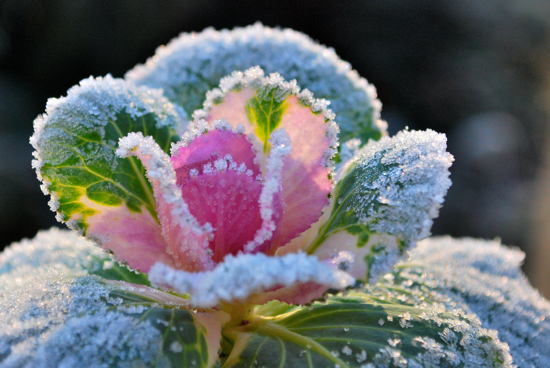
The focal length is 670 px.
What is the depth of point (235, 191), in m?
0.160
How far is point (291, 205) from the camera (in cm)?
17.2
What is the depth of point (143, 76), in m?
0.232
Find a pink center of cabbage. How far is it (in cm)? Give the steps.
Position in the image: (221, 188)
Opposite edges: (206, 133), (237, 251)
Apparent size = sqrt((237 - 206)^2 + (251 - 133)^2) = 122 px
Real size ≈ 2.9 cm
Depth = focal length * real size / apparent size = 670 * 2.9 / 122 = 15.9 cm
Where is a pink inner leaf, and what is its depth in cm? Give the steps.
Position in the image: (297, 162)
Opposite edges: (249, 88), (320, 213)
Apparent size = sqrt((320 - 249)^2 + (213 - 88)^2) = 144 px
Real size ≈ 3.7 cm
Depth = focal length * real size / apparent size = 670 * 3.7 / 144 = 17.2 cm
